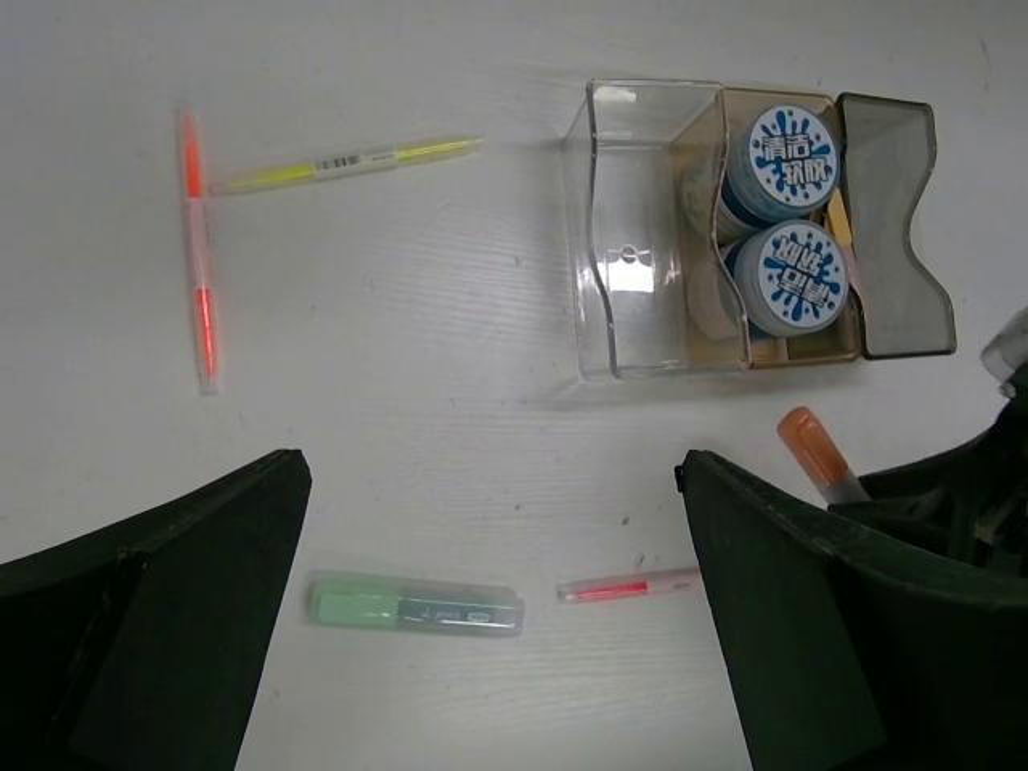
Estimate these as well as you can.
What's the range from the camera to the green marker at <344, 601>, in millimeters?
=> 338 mm.
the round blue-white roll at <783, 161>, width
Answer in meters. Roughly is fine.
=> 0.07 m.
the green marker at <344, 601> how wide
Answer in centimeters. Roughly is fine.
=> 3 cm.
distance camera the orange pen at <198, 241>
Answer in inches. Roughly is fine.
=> 13 in.
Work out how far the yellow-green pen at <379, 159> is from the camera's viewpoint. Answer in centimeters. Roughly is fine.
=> 36 cm.
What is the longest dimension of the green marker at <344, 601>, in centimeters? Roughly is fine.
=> 12 cm.
